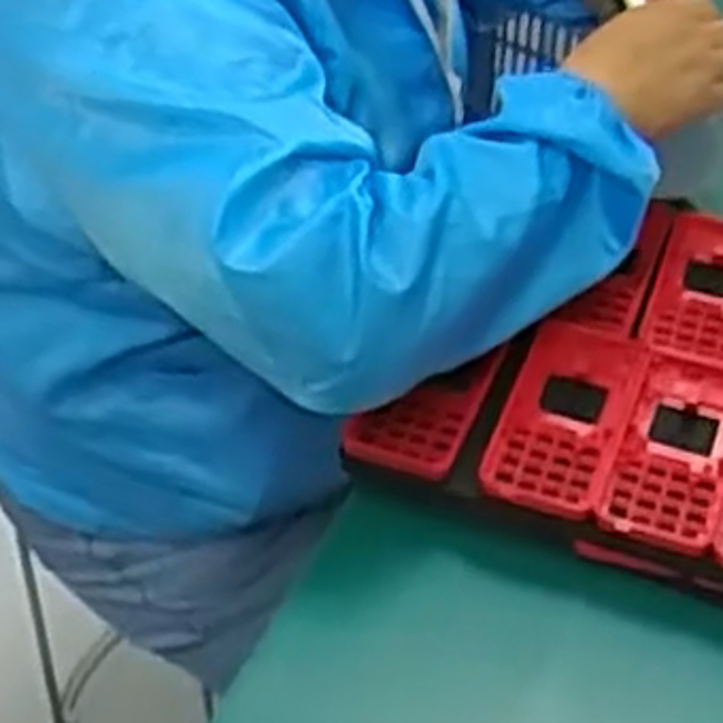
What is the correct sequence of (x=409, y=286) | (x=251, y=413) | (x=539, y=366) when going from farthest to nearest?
(x=251, y=413), (x=539, y=366), (x=409, y=286)

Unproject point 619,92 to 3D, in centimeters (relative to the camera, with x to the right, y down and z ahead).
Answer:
(15.2, -15.8, 85.0)

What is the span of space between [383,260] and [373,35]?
22.7 centimetres

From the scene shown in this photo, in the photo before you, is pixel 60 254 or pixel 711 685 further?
pixel 60 254

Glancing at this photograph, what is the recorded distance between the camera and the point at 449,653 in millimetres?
760

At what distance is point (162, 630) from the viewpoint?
1050 millimetres

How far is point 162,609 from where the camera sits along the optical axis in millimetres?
1041

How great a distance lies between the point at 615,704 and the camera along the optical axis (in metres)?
0.741

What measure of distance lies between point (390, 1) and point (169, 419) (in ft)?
0.981

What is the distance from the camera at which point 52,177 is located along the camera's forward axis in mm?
797

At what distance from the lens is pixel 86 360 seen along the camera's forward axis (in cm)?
93.6

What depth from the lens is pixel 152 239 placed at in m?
0.747

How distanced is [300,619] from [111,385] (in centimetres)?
24.4

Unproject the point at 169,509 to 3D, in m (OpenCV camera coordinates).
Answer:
(-0.127, 0.097, 0.989)

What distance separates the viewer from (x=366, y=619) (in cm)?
77.2

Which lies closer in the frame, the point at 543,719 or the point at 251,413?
the point at 543,719

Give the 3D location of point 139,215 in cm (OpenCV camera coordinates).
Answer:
(-11.2, -7.4, 74.2)

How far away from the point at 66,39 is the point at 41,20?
0.019 m

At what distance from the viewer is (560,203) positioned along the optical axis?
78.9cm

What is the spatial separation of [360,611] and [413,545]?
0.047 metres

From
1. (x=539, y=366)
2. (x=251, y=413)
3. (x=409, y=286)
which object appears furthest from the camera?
(x=251, y=413)

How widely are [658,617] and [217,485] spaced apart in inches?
12.45
